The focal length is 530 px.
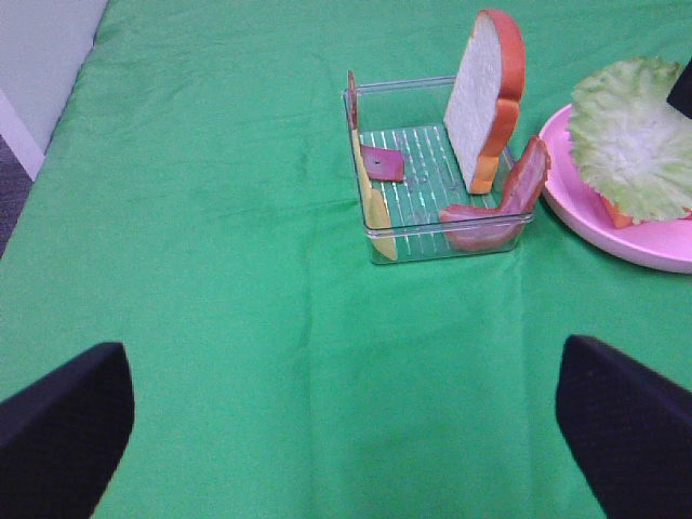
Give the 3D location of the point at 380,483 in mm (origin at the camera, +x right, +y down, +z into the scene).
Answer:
(23, 156, 338)

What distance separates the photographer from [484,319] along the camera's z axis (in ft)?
1.338

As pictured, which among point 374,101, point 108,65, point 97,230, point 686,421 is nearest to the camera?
point 686,421

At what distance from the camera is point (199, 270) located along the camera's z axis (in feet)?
1.478

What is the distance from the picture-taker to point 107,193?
0.514m

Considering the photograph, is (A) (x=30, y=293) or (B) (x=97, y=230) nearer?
(A) (x=30, y=293)

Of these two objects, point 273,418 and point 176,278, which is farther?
point 176,278

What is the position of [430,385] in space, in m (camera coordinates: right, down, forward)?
(0.061, 0.106, 0.377)

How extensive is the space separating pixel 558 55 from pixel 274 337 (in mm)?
473

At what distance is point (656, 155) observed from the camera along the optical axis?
0.408m

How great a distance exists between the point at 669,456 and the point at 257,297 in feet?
1.203

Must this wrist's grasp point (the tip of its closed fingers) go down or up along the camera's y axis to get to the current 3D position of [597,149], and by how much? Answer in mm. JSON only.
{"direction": "up", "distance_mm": 100}

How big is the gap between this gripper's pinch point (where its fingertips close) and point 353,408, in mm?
264

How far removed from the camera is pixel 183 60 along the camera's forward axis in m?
0.657

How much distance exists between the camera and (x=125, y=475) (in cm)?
34.9

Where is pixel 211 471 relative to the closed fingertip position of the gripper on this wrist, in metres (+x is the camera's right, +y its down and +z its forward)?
(-0.085, 0.121, 0.227)

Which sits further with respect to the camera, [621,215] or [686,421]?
[621,215]

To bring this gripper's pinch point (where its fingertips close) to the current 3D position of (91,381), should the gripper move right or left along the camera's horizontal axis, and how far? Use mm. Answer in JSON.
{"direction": "left", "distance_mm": 48}

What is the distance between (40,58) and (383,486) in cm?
54.1

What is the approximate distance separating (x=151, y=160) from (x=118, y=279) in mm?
146

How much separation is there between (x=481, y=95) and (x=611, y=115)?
0.100 meters

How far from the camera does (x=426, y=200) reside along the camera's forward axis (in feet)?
1.596

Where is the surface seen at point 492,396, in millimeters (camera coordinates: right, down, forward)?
(103, 111, 370)

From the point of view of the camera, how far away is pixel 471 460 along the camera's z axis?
0.345 meters

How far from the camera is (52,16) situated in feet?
1.980

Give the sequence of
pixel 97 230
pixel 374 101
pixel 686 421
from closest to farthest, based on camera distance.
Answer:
pixel 686 421, pixel 97 230, pixel 374 101

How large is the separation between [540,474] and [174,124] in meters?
0.471
